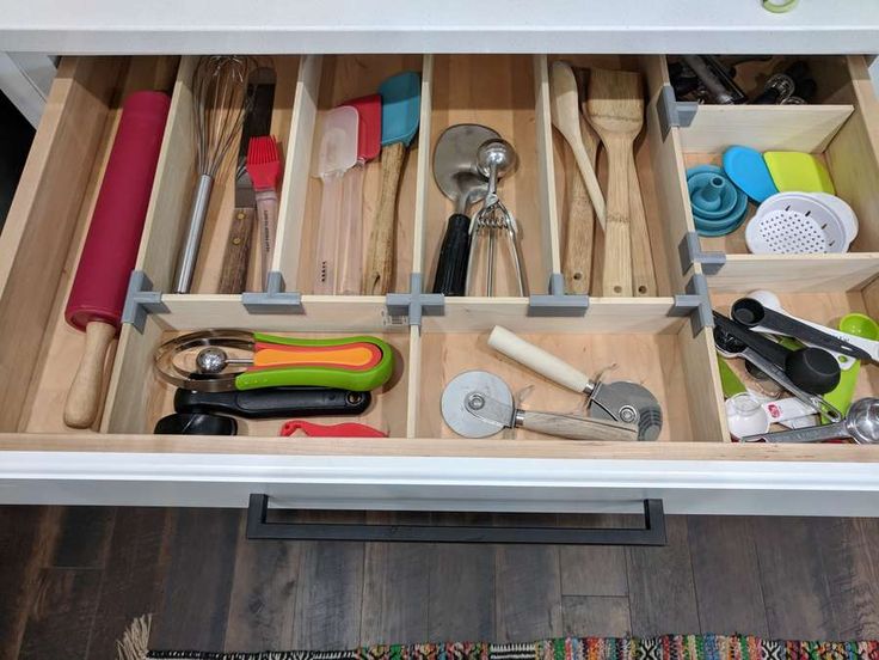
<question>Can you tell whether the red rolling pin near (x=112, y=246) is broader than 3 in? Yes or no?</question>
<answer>No.</answer>
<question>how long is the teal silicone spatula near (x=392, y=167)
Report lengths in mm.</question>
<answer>257 mm.</answer>
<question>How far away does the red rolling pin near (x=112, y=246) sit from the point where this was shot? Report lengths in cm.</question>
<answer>99 cm.</answer>
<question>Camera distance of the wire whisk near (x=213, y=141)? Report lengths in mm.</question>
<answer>1112 mm.</answer>
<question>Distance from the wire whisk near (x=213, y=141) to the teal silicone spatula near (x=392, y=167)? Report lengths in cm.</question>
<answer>21 cm.</answer>
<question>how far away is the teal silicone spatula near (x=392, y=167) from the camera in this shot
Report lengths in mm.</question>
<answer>1092 mm.</answer>
